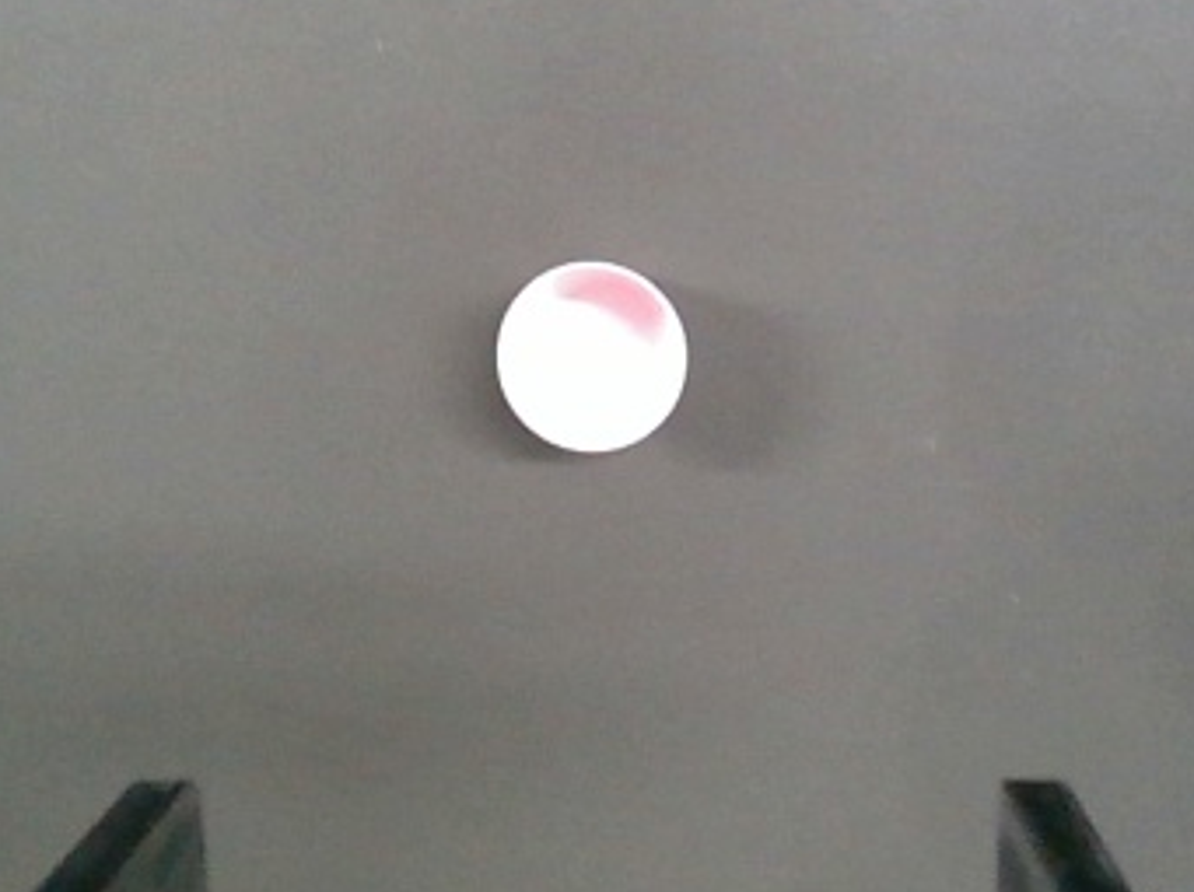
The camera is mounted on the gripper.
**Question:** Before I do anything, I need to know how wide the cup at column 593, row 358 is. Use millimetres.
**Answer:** 86mm

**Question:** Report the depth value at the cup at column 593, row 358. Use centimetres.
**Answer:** 62.3cm

